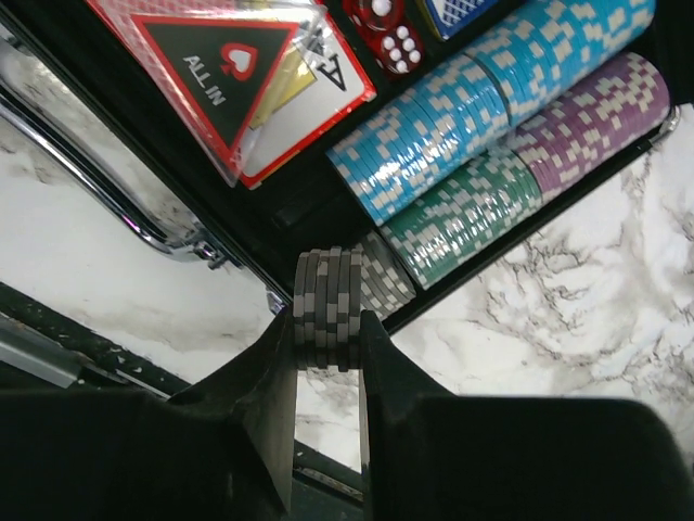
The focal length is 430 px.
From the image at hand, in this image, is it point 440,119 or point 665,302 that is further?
point 665,302

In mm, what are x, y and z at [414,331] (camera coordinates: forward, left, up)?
(273, -42, -42)

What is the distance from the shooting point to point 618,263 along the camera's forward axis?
291 millimetres

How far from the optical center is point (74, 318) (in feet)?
0.69

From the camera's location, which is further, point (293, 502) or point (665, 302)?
point (665, 302)

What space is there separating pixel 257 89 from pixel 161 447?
14.1 cm

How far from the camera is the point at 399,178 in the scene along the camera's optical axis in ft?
0.55

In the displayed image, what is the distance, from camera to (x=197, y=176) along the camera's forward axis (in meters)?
0.15

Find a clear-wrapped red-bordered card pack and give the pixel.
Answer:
(233, 76)

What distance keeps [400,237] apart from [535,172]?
6.4cm

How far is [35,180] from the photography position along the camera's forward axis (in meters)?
0.18

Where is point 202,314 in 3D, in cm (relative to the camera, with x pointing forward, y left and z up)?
(22.8, 7.9, -2.6)

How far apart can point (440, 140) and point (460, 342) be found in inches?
6.42

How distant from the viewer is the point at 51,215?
186 millimetres

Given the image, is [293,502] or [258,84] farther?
[258,84]

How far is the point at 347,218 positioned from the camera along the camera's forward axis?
19.9 centimetres

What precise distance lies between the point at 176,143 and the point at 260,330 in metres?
0.12

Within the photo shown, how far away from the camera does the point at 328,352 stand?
0.10m
